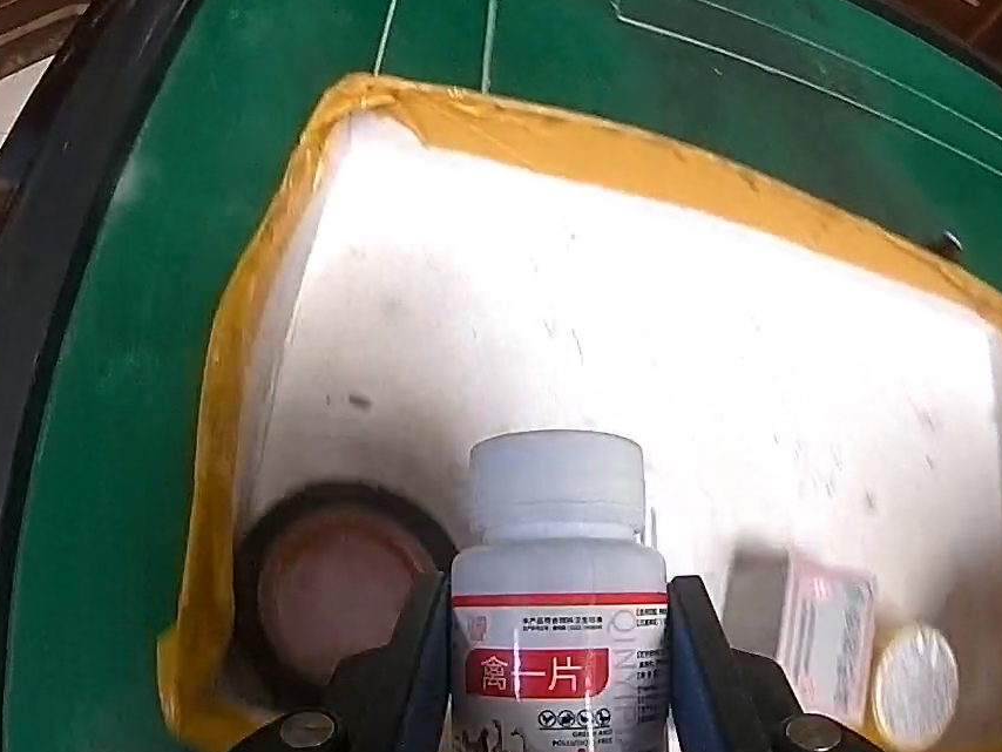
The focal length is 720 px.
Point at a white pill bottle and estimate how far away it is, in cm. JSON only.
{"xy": [562, 610], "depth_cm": 9.8}
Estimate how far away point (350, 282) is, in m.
0.214
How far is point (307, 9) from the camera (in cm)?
26.2
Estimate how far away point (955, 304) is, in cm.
26.6
